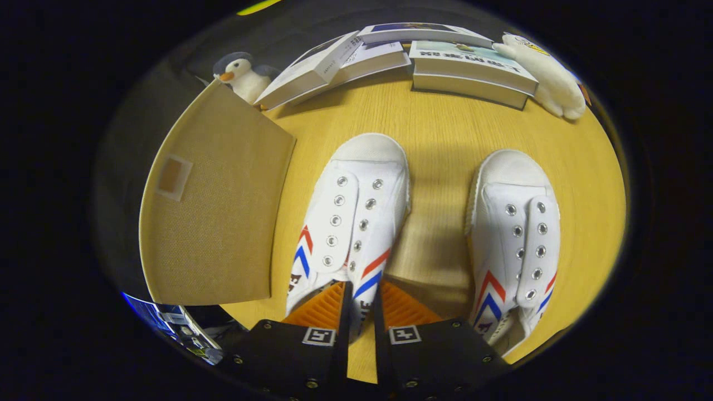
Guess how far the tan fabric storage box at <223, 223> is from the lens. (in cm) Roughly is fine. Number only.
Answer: 14
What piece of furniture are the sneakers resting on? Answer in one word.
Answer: Table
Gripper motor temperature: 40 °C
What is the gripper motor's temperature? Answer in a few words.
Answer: 40 °C
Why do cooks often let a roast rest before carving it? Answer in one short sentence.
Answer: Resting helps the meat keep its juices when it is cut.
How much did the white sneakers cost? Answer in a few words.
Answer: Can't tell from the photo.
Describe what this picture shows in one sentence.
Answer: A gripper reaches toward a pair of white sneakers with red and blue stripes on a wooden table, with a tan box, thick books and plush toys around them.
